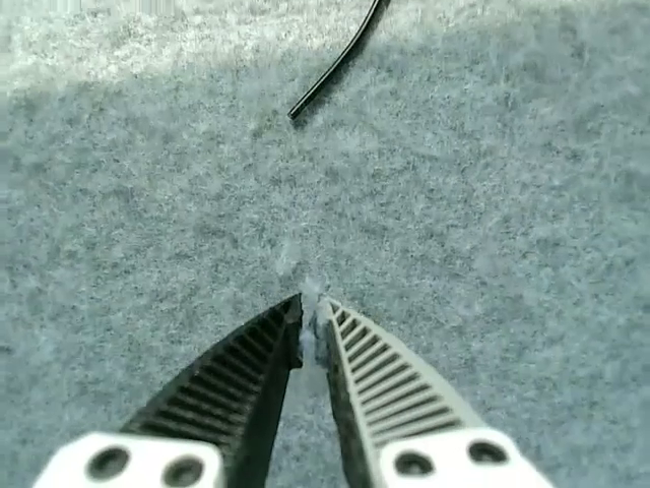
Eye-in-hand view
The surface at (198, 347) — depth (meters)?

0.161 m.

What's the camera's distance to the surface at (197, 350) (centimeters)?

16.1 cm.

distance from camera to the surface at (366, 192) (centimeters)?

16.6 cm.

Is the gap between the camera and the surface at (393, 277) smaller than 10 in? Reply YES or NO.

YES.

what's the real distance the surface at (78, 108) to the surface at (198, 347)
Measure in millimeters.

102 mm.

